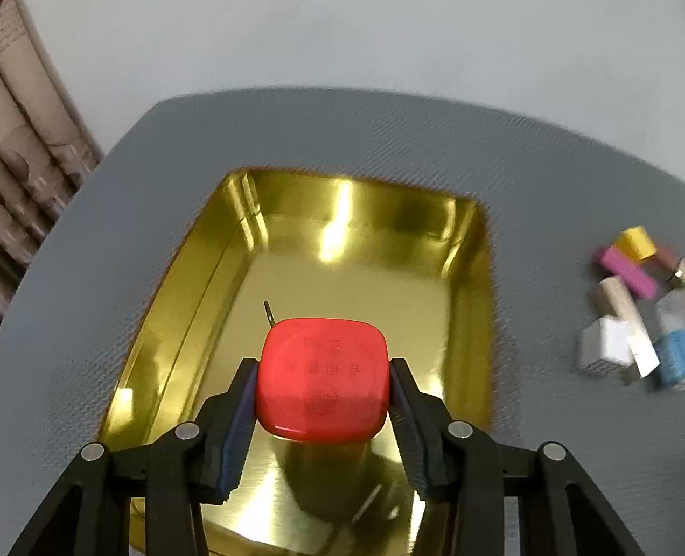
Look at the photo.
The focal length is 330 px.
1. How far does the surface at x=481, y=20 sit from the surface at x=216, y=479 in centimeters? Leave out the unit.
40.8
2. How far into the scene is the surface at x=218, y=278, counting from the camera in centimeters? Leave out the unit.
21.3
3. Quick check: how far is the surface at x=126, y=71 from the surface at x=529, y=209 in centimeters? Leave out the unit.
60.2
